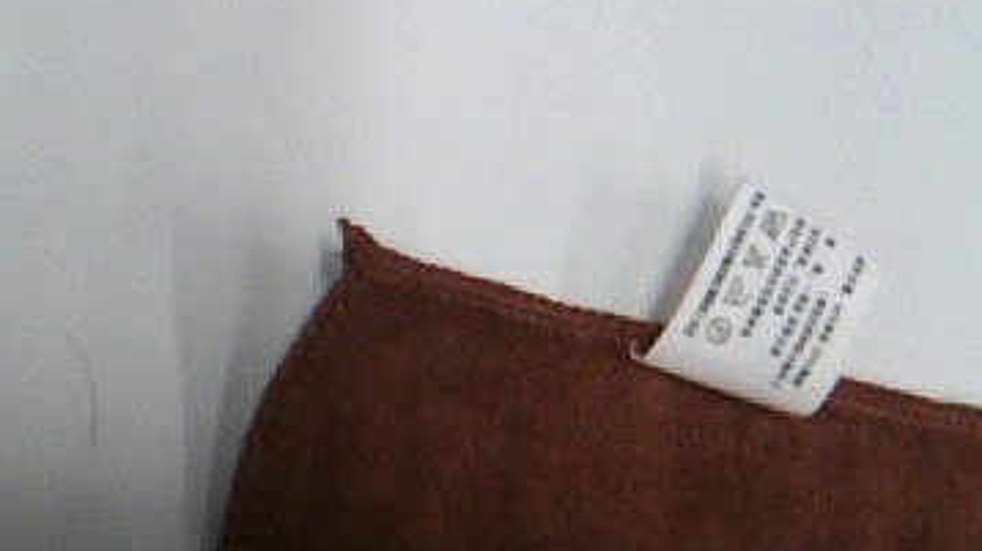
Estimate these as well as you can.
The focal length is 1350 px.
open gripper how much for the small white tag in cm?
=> 2.6
